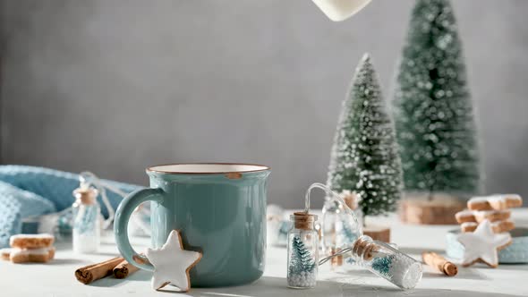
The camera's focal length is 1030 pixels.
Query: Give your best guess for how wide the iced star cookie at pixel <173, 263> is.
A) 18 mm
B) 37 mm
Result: B) 37 mm
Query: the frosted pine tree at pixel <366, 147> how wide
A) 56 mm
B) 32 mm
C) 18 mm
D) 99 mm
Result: A) 56 mm
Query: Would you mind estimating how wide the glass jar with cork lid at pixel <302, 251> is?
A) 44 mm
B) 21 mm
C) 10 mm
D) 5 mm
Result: B) 21 mm
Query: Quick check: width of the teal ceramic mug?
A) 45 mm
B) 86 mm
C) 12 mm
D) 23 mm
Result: B) 86 mm
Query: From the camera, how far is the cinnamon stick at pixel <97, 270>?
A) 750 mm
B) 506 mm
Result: A) 750 mm
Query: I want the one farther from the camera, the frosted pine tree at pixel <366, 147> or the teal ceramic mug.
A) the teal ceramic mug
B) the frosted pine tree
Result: B) the frosted pine tree
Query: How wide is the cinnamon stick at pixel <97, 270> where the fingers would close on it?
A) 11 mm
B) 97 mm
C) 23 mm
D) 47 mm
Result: A) 11 mm
